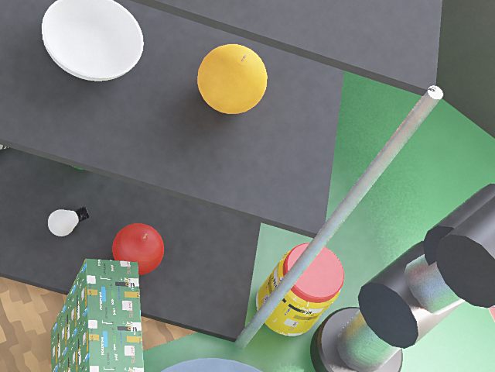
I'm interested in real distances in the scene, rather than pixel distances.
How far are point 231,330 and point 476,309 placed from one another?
0.377 meters

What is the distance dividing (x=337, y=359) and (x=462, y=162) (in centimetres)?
43.5

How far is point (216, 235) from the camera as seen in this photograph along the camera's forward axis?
1810mm

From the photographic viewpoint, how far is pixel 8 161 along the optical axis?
5.790ft

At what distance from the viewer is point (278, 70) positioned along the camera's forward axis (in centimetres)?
160.6

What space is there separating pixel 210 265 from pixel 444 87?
1.686 ft

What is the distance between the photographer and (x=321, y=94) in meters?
1.609

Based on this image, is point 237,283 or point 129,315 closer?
point 129,315

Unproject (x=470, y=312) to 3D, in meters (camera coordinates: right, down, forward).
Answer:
(0.314, 0.178, 1.894)

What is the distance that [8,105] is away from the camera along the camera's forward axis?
1460 millimetres

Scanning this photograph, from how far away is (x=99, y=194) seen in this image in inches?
70.22

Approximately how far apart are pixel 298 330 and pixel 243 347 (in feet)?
0.255

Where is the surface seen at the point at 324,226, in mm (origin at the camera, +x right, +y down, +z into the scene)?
(85, 45, 1487)

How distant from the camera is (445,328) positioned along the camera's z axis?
1.866m

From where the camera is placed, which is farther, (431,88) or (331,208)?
(331,208)

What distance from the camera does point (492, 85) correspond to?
2006 mm

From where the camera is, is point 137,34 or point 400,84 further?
point 137,34
